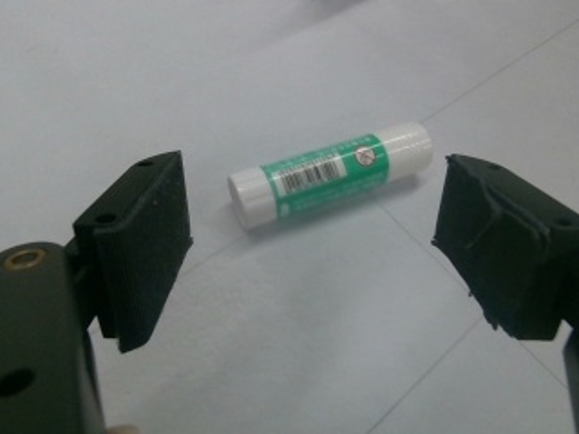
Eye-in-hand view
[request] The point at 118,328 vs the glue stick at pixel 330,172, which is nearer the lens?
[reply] point at 118,328
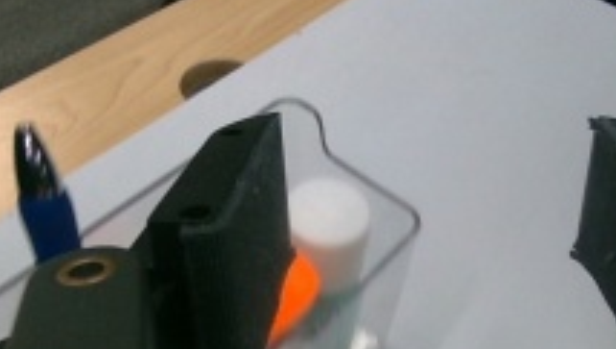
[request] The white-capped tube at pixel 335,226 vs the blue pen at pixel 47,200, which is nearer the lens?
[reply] blue pen
